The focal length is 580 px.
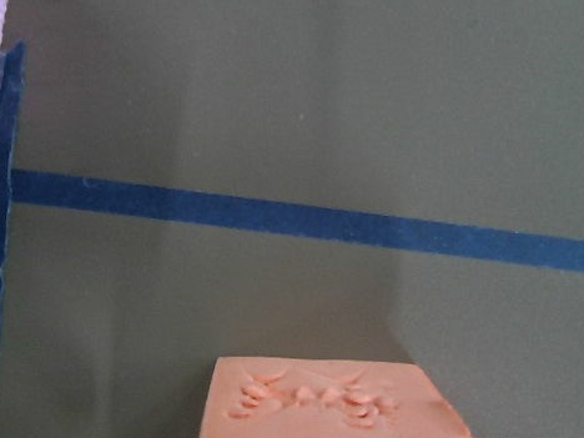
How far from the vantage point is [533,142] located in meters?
0.175

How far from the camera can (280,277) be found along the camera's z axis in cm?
17.5

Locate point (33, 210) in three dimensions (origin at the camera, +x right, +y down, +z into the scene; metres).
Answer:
(-0.076, -0.003, 0.169)

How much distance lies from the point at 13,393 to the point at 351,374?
0.102 metres

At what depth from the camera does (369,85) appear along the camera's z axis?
17.1 centimetres

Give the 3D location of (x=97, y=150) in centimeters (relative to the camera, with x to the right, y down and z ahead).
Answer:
(-5.7, -2.0, 16.8)

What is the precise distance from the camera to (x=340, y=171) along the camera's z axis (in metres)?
0.173

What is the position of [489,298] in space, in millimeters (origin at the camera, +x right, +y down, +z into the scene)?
(61, 25, 179)

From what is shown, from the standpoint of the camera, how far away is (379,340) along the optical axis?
0.178m

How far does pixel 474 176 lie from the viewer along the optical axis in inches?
6.90

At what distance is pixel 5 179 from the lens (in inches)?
6.58

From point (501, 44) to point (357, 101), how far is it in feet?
0.149

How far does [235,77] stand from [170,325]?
0.249 feet

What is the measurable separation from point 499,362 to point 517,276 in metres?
0.027

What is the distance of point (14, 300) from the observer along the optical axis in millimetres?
171

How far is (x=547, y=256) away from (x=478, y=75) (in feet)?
0.193

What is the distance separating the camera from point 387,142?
17.3 centimetres

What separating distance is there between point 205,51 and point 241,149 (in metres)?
0.030
